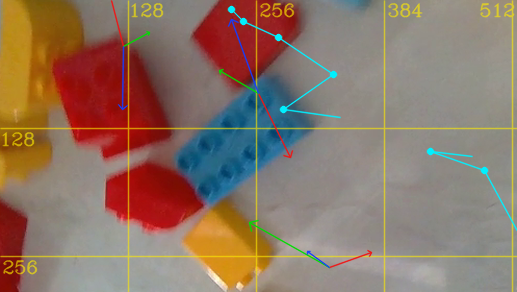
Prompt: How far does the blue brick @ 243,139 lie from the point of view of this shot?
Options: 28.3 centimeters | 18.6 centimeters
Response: 18.6 centimeters

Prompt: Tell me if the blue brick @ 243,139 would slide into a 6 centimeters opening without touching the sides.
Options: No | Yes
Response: Yes

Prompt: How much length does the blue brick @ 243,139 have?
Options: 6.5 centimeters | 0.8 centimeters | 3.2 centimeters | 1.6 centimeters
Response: 6.5 centimeters

